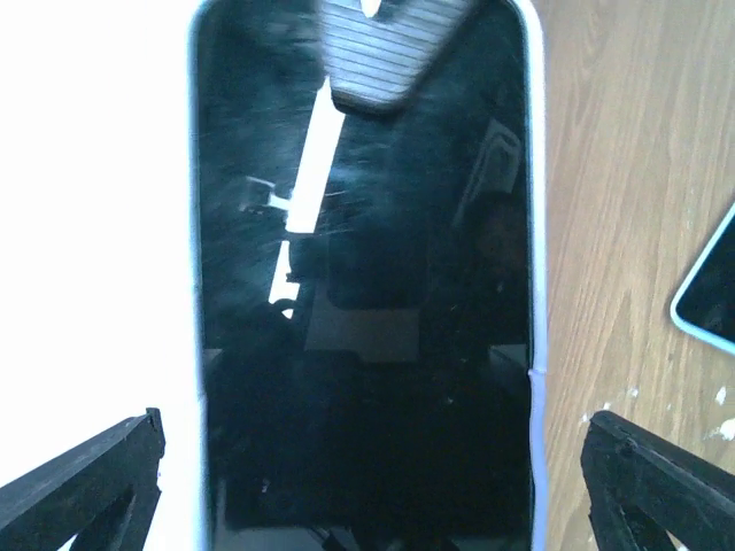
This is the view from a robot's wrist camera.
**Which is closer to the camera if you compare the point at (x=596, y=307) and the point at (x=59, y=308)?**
the point at (x=596, y=307)

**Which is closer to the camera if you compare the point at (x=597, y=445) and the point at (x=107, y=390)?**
the point at (x=597, y=445)

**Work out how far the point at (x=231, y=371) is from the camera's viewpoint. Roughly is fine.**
about 94 mm

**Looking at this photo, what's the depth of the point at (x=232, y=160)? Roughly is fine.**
about 90 mm

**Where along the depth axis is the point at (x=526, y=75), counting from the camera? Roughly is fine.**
about 87 mm

